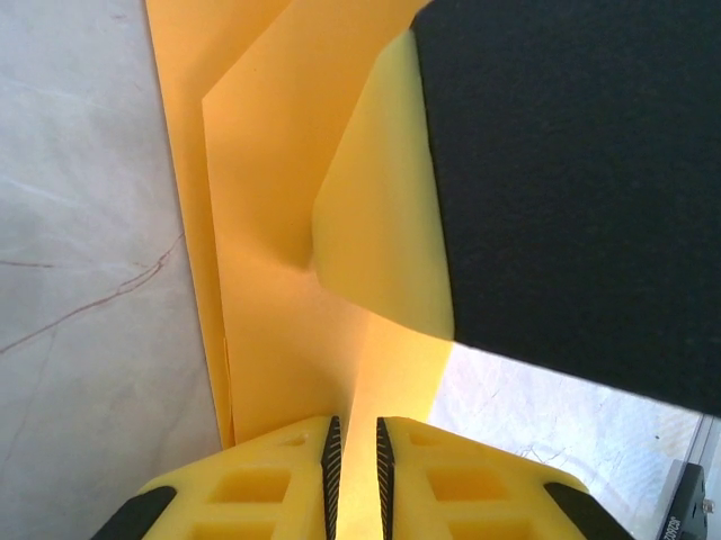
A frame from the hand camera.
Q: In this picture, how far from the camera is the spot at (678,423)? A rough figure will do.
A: It's roughly 35 cm from the lens.
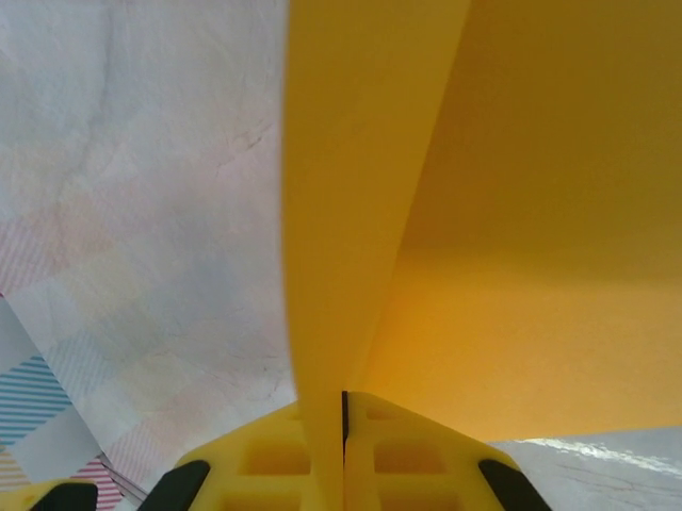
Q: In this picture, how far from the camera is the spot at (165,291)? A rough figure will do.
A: It's roughly 23 cm from the lens.
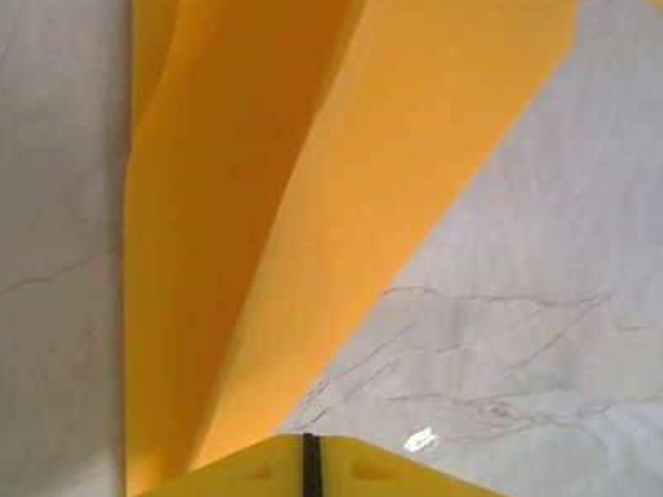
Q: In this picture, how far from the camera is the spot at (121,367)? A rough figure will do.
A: It's roughly 10 cm from the lens.
